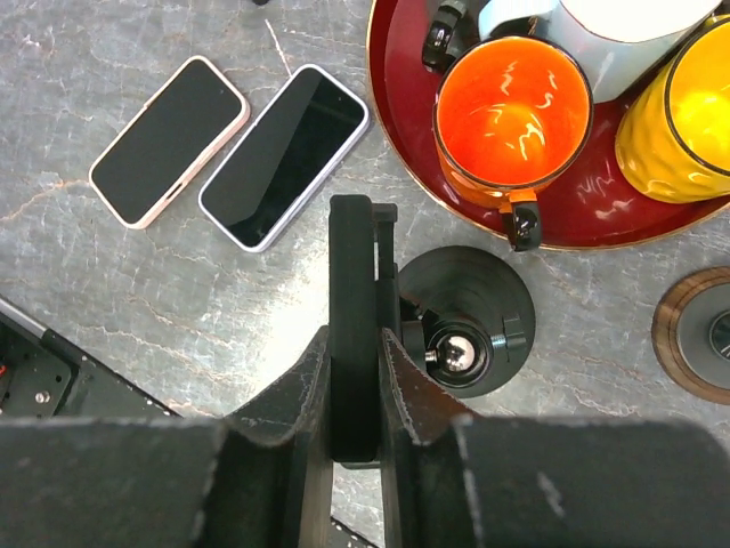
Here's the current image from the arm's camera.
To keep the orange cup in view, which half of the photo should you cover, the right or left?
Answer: left
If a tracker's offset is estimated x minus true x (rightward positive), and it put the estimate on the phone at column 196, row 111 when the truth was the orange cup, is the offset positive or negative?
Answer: negative
